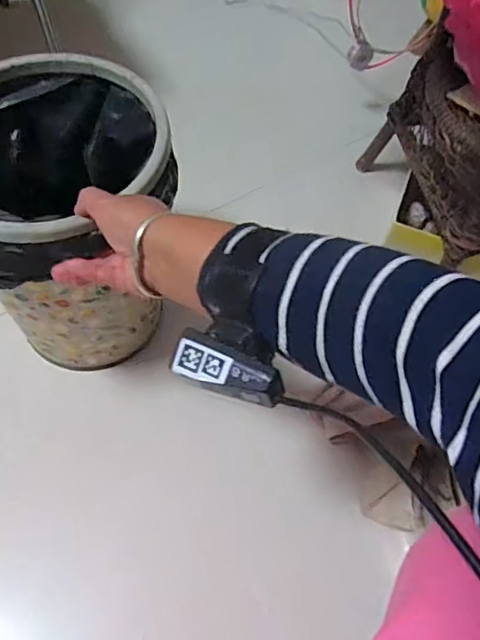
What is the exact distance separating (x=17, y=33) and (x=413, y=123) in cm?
93.9

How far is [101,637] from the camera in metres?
0.74

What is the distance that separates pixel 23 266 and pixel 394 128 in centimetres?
60.7

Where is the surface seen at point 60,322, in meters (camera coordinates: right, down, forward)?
(-0.197, 0.003, 0.601)

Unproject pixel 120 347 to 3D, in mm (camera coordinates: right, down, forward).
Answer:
(-151, 35, 692)

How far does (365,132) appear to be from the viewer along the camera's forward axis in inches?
40.68

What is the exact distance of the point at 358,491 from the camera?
0.65 meters

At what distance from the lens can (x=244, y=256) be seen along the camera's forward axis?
1.120 feet

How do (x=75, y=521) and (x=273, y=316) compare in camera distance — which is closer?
(x=273, y=316)

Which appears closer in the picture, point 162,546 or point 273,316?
point 273,316

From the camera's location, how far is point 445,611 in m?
0.24

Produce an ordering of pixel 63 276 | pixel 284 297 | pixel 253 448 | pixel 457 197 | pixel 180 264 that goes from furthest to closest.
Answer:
1. pixel 253 448
2. pixel 457 197
3. pixel 63 276
4. pixel 180 264
5. pixel 284 297

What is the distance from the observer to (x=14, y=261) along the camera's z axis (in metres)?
0.48

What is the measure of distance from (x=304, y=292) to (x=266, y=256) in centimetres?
3.6

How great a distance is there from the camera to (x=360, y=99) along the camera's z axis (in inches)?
41.34

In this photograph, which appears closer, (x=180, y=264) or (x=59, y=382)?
(x=180, y=264)

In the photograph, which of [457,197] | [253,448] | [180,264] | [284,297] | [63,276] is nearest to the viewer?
[284,297]

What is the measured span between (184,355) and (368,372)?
11.8cm

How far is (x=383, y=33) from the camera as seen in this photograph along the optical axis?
3.959ft

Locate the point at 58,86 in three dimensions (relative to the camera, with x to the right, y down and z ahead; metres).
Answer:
(-0.197, -0.253, 0.593)

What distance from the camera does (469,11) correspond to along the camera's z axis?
0.42m

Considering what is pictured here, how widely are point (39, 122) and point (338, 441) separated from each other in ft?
1.64

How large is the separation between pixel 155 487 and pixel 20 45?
41.36 inches
